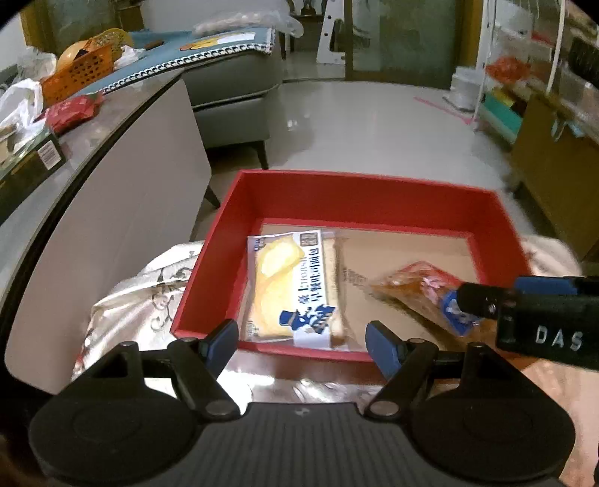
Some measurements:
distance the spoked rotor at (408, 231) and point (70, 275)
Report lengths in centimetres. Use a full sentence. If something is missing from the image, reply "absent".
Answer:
absent
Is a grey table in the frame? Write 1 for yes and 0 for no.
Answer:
1
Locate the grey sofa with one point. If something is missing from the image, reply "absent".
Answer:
(232, 75)
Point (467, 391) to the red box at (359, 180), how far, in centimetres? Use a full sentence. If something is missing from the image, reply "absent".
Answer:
The Euclidean distance from point (467, 391) to the red box at (359, 180) measures 23.6 cm.
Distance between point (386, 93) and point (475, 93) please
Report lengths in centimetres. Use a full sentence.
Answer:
The vector from point (386, 93) to point (475, 93) has a length of 49.6 cm.
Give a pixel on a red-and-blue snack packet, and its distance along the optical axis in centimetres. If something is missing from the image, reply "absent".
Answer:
(419, 289), 20.4 cm
